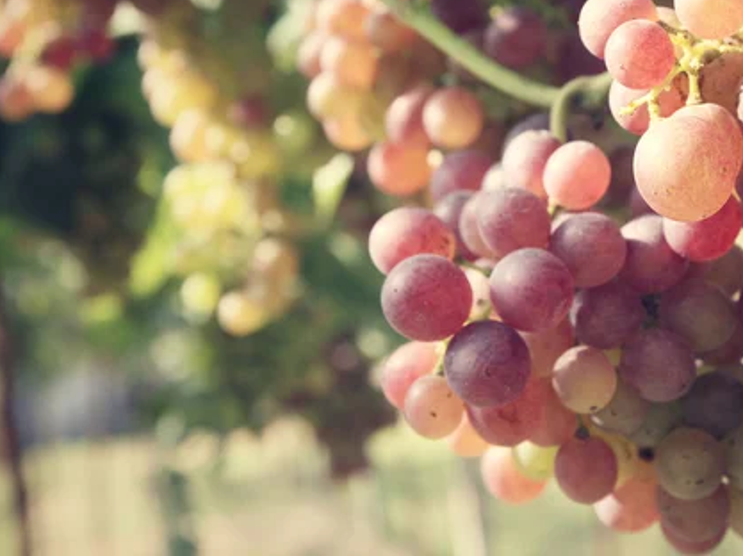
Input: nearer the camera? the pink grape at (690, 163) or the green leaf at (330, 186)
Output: the pink grape
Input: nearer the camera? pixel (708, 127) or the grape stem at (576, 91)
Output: pixel (708, 127)
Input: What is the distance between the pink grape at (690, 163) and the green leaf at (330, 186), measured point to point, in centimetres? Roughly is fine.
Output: around 22 centimetres
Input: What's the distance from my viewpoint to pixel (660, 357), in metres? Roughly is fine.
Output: around 0.29 metres
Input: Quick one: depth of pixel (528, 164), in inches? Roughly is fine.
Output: around 12 inches
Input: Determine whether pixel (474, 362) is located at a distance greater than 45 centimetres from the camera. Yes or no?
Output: no
